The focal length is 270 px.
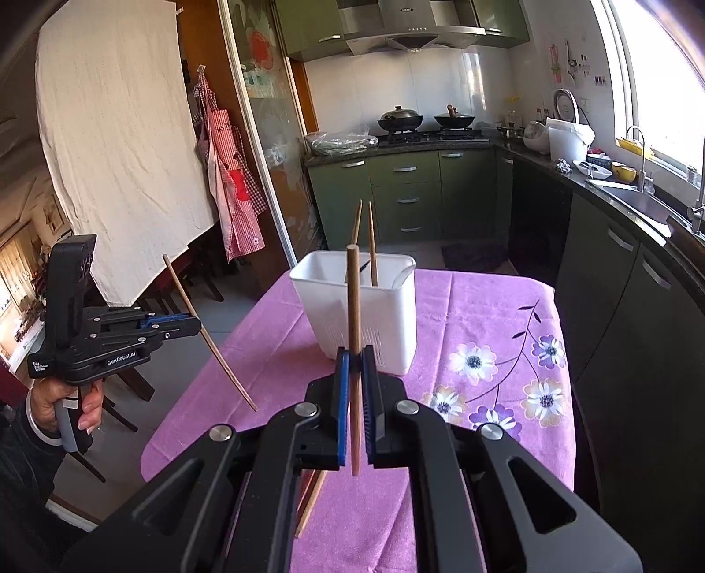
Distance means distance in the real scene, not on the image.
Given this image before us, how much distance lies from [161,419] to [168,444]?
1.254 metres

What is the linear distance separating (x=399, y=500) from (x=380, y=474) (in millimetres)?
40

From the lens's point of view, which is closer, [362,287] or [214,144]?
[362,287]

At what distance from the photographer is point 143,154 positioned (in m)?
0.764

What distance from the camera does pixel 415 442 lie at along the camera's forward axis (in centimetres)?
6.8

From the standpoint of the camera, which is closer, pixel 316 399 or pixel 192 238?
pixel 316 399

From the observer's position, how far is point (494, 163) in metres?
1.472

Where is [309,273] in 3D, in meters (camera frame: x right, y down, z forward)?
(-0.053, -0.023, 0.359)

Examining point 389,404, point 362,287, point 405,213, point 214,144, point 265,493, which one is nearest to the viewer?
point 265,493

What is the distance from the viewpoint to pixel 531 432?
243mm

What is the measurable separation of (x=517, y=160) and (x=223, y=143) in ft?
4.981

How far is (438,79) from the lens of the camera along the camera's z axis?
158.5cm

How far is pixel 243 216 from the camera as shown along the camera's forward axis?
1.245 metres

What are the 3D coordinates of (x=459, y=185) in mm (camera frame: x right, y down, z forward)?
(734, -709, 1626)

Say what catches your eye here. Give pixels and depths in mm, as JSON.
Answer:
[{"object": "white slotted utensil holder", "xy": [388, 317], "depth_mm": 292}, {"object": "chair", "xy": [136, 384], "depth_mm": 1217}, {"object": "lighter chopstick", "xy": [354, 335], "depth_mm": 120}]

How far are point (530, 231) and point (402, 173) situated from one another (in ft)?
2.936

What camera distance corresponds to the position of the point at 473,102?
5.390 ft

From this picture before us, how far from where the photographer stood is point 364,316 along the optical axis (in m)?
0.308
